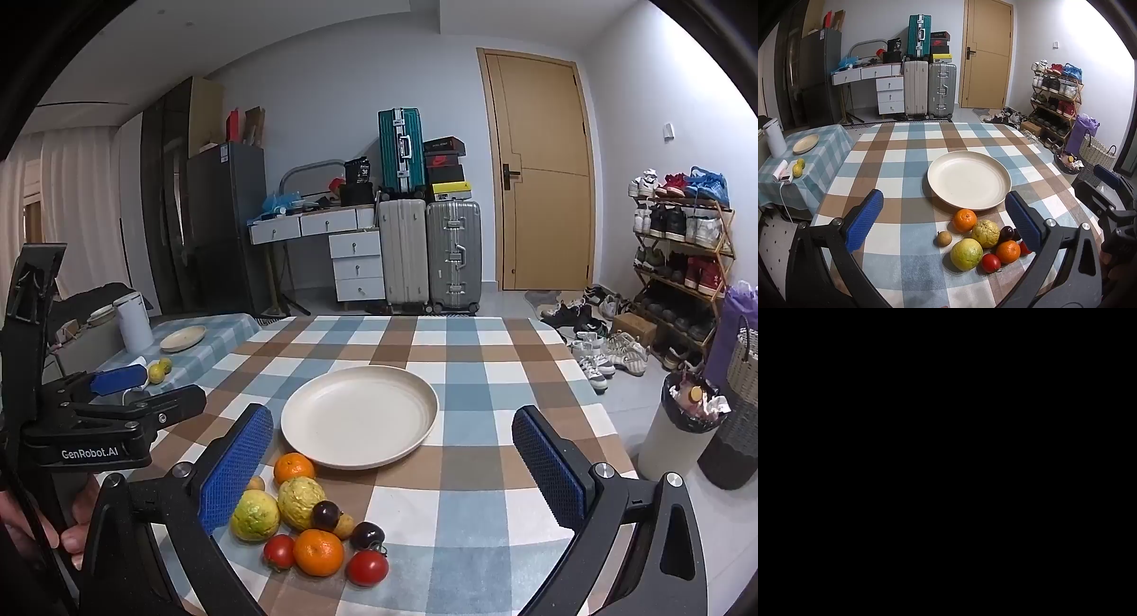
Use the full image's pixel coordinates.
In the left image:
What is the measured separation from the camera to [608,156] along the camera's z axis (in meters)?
1.70

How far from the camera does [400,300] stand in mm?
2108

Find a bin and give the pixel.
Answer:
(682, 427)

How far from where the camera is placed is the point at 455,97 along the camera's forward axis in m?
1.87

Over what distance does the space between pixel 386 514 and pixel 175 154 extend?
3.09m

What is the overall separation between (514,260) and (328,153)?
74.73 inches

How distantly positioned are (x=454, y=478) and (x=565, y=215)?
8.891 feet

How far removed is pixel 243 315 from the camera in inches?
43.70

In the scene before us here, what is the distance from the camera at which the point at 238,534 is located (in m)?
0.18

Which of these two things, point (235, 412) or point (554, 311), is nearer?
point (235, 412)

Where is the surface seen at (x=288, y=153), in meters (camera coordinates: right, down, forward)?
(-0.939, -1.571, 2.167)

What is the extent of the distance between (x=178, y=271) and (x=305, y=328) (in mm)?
2457

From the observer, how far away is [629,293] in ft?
5.77

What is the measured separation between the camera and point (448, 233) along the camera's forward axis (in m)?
1.85

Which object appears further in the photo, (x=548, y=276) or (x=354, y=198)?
(x=548, y=276)

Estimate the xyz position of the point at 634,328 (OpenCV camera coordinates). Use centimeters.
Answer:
(148.7, 1.0, 131.8)

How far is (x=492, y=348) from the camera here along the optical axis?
52.5 cm

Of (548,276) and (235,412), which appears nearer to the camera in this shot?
(235,412)
